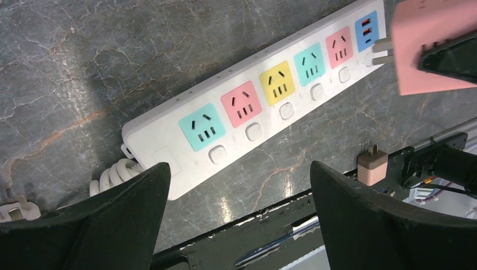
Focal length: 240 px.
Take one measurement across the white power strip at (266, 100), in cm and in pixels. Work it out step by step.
Actual span ≈ 8.0 cm
Opposite edges: (244, 59), (282, 129)
Span in pixels = √((282 − 244)² + (129 − 59)²) = 80 px
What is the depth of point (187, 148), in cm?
21.3
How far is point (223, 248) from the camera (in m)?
0.309
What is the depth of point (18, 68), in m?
0.170
